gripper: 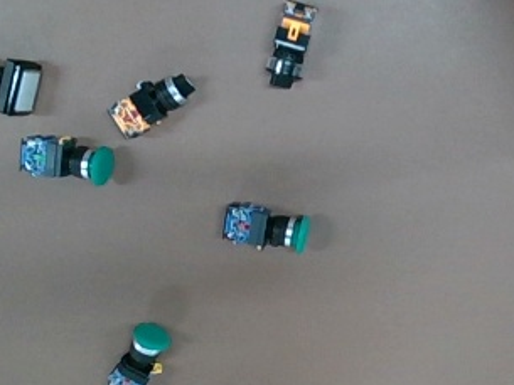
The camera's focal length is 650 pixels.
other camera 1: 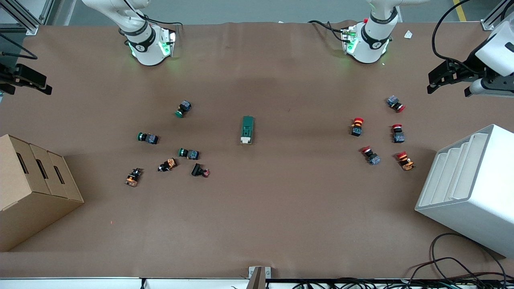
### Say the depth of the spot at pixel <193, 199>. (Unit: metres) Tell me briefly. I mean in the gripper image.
0.654 metres.

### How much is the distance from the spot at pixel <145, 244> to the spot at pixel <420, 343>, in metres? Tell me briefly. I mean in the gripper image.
That's roughly 0.297 metres.

